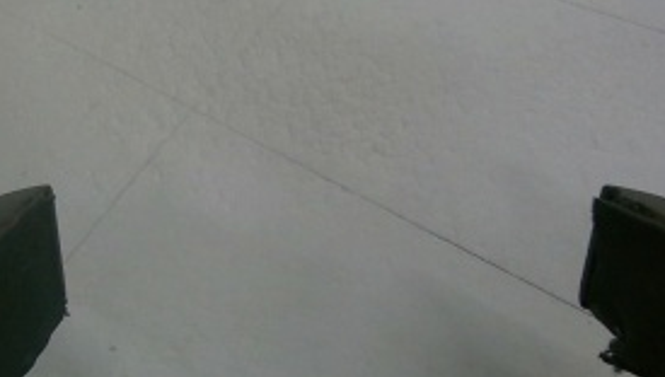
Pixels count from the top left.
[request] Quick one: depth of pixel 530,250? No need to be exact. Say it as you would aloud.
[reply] six inches
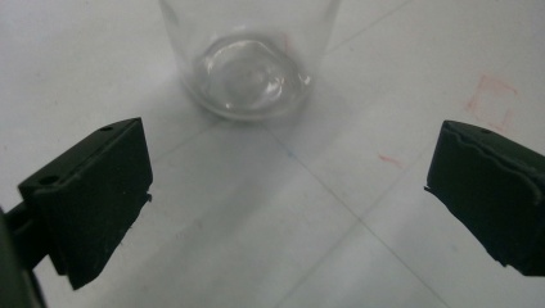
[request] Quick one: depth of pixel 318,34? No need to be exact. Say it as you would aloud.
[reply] eight inches
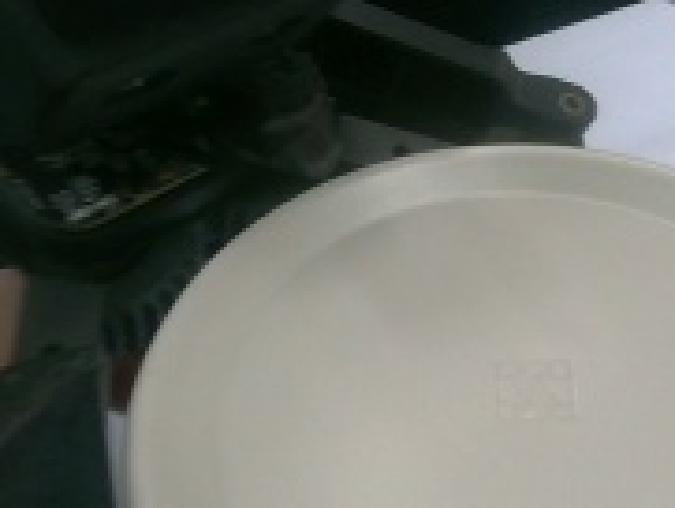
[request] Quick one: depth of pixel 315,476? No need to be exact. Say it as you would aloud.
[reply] three inches
